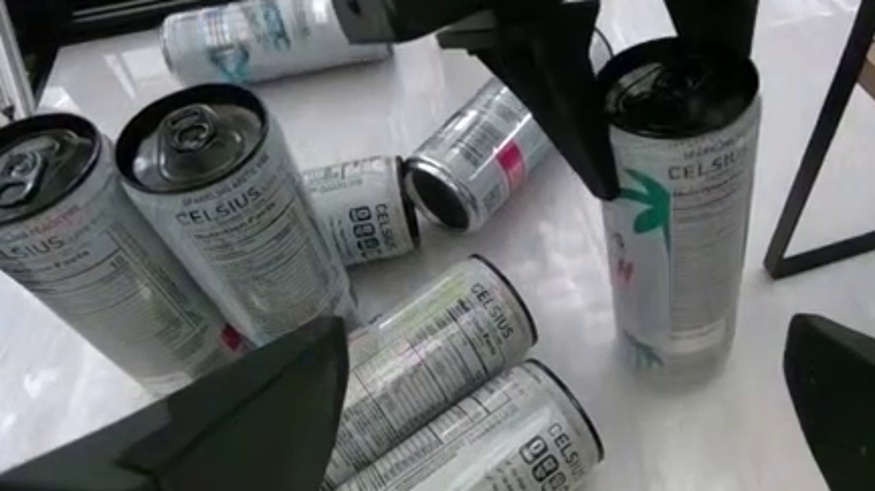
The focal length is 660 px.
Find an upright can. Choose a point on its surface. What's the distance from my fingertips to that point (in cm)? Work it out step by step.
Where the fingertips would meet: at (569, 356), depth ~ 10.9 cm
Upright can: at (679, 203), depth ~ 22.4 cm
Ahead = object depth - fingertip depth = 22.4 - 10.9 = 11.5 cm
Right of the fingertips ~ 4.9 cm
Down from the fingertips ~ -3.3 cm
Total distance = sqrt(ahead**2 + right**2 + down**2) = sqrt(11.5**2 + 4.9**2 + (-3.3)**2) = 12.9 cm
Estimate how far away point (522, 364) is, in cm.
28.1
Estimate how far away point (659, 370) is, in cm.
31.2
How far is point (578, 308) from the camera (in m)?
0.35
